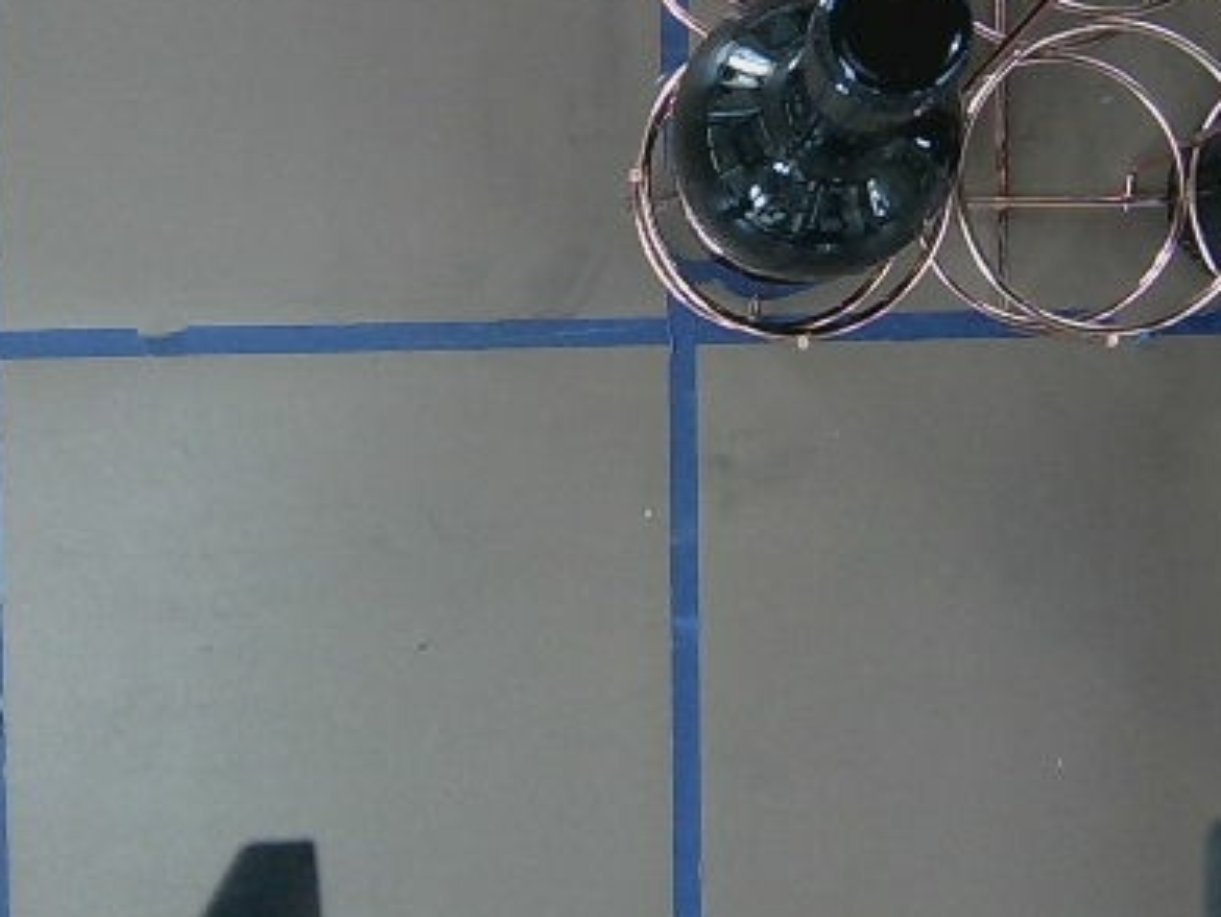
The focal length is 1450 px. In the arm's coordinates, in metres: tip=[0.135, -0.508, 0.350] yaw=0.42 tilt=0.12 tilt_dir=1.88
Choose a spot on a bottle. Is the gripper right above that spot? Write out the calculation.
Bottle: pixel (865, 64)
Spot straight below the gripper: (671, 521)
Error right in the image ≈ 0.029 m
Error up in the image ≈ 0.107 m
Image right, in the arm's axes = (cos(yaw), sin(yaw)) = (cos(0.42), sin(0.42)) = (0.913, 0.408)
Image up, in the arm's axes = (-sin(yaw), cos(yaw)) = (-0.408, 0.913)
Move = error right × image right + error up × image up = 0.029 × (0.913, 0.408) + 0.107 × (-0.408, 0.913) = (-0.017, 0.110) m
New position = tip + move = (0.135, -0.508) + (-0.017, 0.110) = (0.118, -0.398) m
Distance to move = √((-0.017)² + 0.110²) = 0.111 m
Lined up (within 0.02 m)? 0.111 ≥ 0.02, so no
